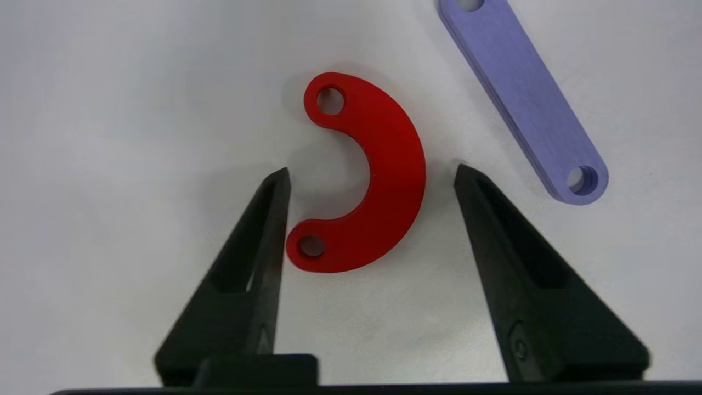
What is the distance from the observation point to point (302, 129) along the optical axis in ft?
0.40

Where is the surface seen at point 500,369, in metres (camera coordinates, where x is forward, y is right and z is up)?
(0.129, 0.056, -0.064)

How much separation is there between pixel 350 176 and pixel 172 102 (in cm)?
6.8

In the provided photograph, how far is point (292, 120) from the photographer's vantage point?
0.401 ft

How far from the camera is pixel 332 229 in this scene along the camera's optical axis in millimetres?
118

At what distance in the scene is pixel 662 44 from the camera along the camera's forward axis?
0.11 m

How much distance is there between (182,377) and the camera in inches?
2.43

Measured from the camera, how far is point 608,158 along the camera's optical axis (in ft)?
0.39

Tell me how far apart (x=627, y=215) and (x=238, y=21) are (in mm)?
148

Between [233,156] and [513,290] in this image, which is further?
[233,156]

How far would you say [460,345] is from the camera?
0.421 feet

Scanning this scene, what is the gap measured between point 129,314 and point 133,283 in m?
0.01

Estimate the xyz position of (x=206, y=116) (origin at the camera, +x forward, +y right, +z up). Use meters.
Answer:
(0.124, -0.049, 0.027)

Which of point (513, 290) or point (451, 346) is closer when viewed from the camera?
point (513, 290)

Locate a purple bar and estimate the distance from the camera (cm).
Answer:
[521,93], 11.2 cm

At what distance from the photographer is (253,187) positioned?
12.6 centimetres

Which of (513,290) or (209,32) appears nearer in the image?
(513,290)

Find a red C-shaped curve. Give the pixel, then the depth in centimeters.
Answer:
(378,181), 11.7 centimeters

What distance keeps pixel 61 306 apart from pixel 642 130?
21.9 cm
